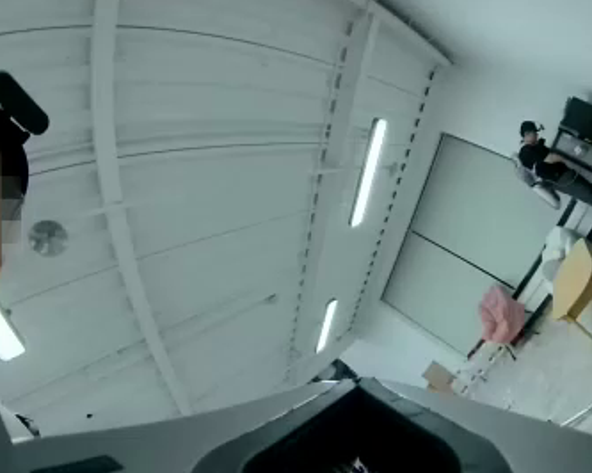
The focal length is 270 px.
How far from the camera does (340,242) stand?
3.673 m

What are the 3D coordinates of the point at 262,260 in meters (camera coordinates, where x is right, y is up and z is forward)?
(-0.350, -0.244, 2.802)

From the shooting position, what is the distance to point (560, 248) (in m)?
2.193

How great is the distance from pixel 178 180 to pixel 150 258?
608 mm

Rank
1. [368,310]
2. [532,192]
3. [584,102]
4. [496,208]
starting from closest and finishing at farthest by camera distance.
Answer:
[584,102]
[532,192]
[496,208]
[368,310]

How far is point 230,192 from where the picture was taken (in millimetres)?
2181

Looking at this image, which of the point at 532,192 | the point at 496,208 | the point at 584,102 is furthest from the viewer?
the point at 496,208

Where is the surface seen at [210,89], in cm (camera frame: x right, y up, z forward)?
(-58.4, 95.5, 168.4)

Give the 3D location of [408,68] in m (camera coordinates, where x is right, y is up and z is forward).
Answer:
(1.277, 2.092, 2.828)

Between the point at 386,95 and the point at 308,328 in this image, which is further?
the point at 308,328

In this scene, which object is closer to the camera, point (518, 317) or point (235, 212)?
point (235, 212)

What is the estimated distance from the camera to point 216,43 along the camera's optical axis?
60.70 inches

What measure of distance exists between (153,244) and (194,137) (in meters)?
0.798

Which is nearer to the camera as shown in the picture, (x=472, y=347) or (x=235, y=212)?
(x=235, y=212)

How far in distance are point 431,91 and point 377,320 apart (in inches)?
173.45

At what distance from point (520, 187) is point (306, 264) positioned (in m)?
3.144

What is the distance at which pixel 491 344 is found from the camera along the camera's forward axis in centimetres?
331.6

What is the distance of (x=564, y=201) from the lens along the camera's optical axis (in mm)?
2490

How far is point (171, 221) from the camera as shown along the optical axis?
1.942 m

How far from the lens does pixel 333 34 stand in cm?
201.1

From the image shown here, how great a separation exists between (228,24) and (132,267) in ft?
5.412

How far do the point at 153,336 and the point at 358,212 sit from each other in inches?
89.45

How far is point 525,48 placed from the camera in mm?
1571
